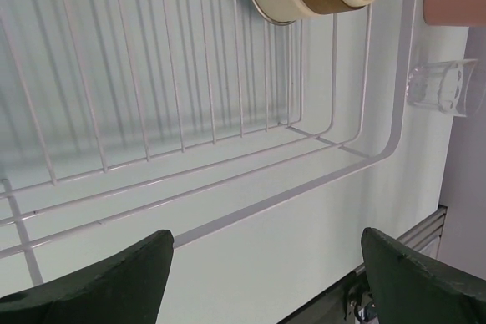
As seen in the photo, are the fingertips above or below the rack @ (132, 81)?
below
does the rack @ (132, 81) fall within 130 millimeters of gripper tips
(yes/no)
no
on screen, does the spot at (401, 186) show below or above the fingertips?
above
